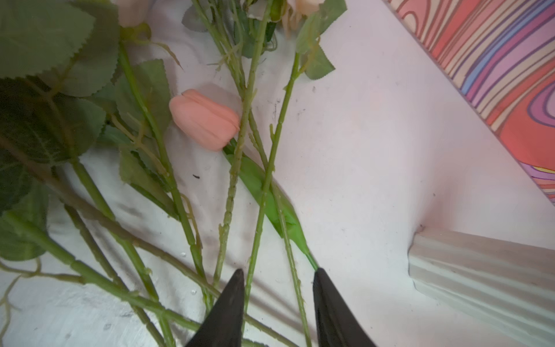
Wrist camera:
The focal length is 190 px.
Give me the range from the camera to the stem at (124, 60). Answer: 0.122 m
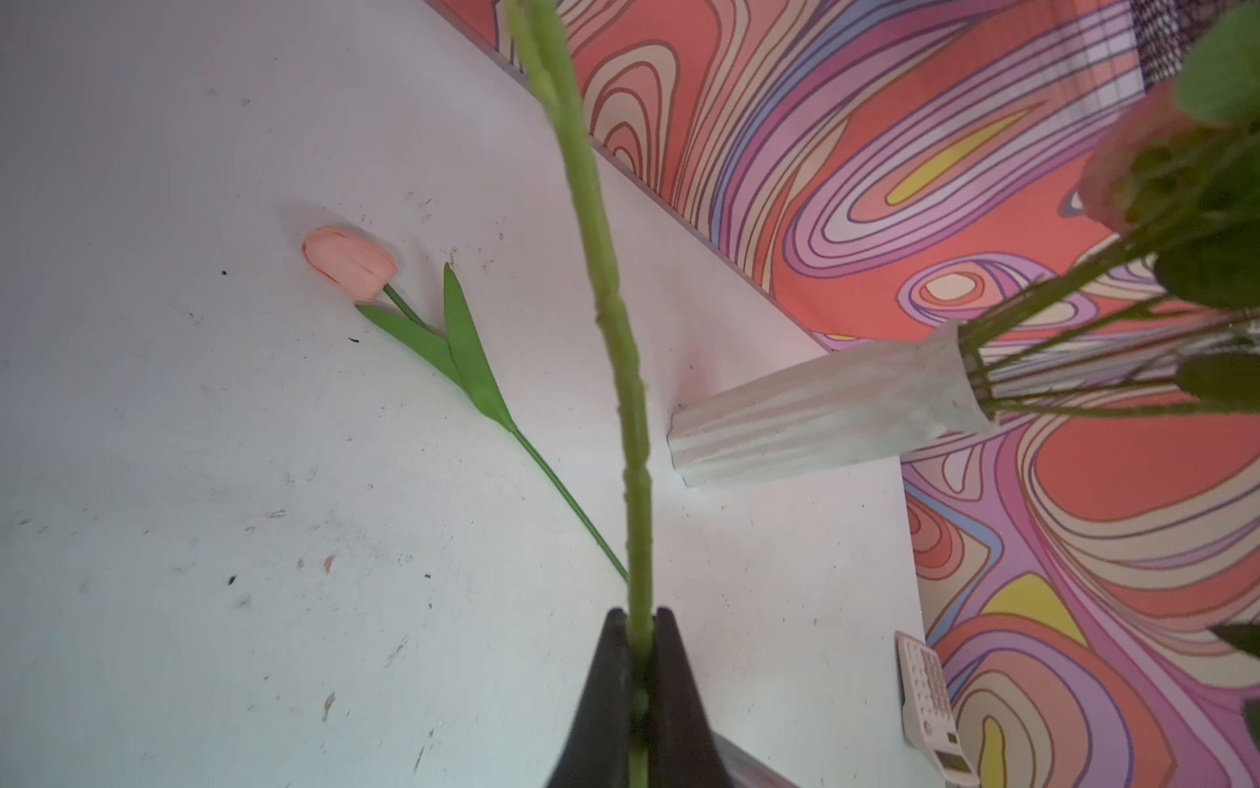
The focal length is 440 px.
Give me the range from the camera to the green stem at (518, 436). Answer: 0.321 m
